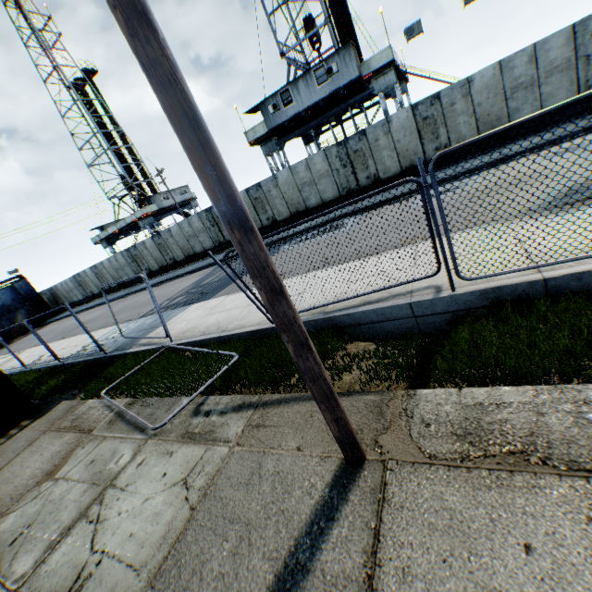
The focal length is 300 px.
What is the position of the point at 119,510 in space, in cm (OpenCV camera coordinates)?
(-224, 272, 376)

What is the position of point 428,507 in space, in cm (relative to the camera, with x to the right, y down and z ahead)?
(107, 170, 238)

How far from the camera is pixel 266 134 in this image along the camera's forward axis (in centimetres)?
2144

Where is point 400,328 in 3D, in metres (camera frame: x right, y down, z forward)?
(1.98, 0.62, 5.57)

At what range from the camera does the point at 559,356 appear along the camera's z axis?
10.7 feet

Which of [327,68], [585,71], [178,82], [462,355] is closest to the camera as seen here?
[178,82]

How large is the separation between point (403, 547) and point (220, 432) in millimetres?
2793

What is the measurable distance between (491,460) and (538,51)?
17.3 meters

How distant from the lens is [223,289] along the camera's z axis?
1289 cm

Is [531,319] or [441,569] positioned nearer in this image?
[441,569]

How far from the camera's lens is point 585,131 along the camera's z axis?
10805 mm

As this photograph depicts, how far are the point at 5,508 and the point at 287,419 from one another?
16.7ft

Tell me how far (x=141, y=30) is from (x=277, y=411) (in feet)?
13.3

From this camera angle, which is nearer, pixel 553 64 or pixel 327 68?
pixel 553 64

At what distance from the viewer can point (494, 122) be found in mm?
13883

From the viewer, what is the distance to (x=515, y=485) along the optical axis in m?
2.28

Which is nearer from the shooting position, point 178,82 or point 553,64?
point 178,82

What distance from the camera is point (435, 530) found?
2236mm

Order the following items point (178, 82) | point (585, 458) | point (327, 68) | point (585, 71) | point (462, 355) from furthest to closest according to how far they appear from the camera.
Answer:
point (327, 68), point (585, 71), point (462, 355), point (585, 458), point (178, 82)

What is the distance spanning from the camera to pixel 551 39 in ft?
39.3

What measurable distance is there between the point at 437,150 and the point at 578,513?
55.3ft

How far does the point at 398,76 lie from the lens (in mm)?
22109

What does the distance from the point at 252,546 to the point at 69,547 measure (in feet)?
8.54
